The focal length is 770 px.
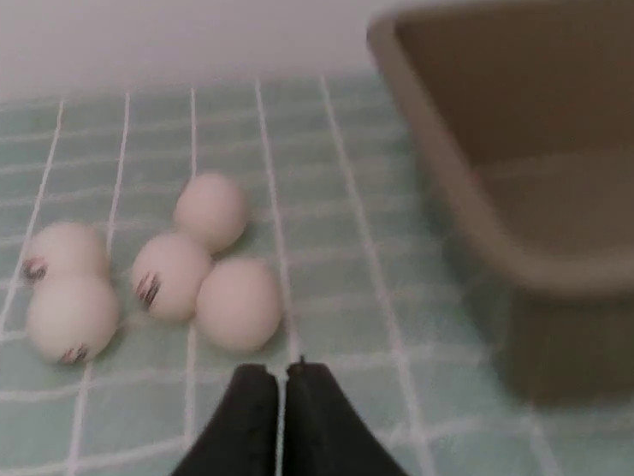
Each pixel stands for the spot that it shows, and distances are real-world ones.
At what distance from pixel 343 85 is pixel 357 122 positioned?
52 millimetres

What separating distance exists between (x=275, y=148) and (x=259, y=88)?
0.080 metres

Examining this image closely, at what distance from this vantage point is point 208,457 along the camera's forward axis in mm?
87

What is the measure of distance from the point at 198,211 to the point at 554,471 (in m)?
0.210

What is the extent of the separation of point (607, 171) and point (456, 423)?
218mm

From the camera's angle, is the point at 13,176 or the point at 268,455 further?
the point at 13,176

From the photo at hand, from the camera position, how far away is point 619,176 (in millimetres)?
474

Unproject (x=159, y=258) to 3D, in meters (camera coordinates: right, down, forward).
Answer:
(-0.077, 0.010, 0.376)

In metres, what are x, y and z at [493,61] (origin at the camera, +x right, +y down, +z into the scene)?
(0.097, -0.098, 0.436)

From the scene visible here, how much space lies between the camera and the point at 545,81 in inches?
17.63

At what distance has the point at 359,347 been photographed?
0.370 metres

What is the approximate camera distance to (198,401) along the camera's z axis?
1.141ft

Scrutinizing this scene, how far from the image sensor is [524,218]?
0.447 meters

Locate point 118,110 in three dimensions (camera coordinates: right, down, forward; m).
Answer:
(-0.141, -0.091, 0.542)

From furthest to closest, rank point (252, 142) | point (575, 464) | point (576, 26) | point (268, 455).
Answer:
1. point (252, 142)
2. point (576, 26)
3. point (575, 464)
4. point (268, 455)

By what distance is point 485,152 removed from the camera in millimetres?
466

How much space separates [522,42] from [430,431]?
22.3 cm

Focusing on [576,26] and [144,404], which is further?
[576,26]

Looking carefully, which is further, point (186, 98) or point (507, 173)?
point (186, 98)

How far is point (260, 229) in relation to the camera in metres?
0.441

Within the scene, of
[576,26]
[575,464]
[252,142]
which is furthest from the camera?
[252,142]

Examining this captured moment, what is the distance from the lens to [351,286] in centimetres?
40.3

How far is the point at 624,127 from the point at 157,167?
28.6cm
